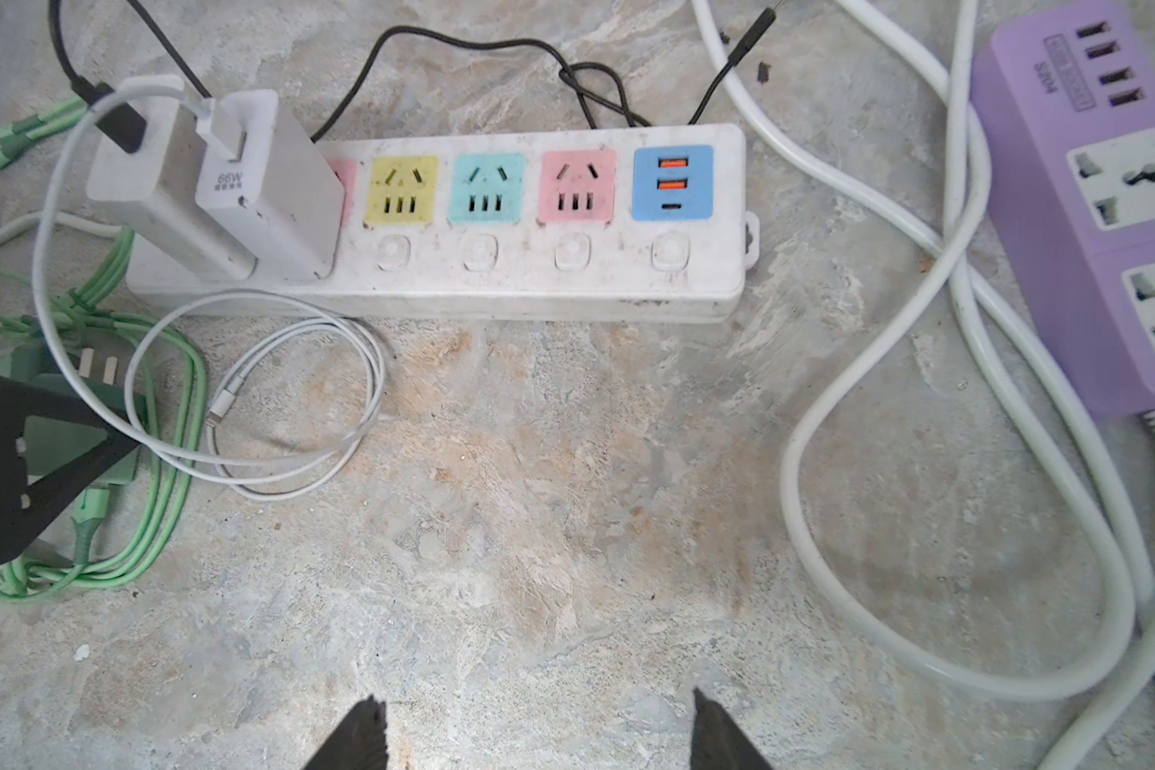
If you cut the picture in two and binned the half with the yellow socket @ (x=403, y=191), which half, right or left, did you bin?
Left
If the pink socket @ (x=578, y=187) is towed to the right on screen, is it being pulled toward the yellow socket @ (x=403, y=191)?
No
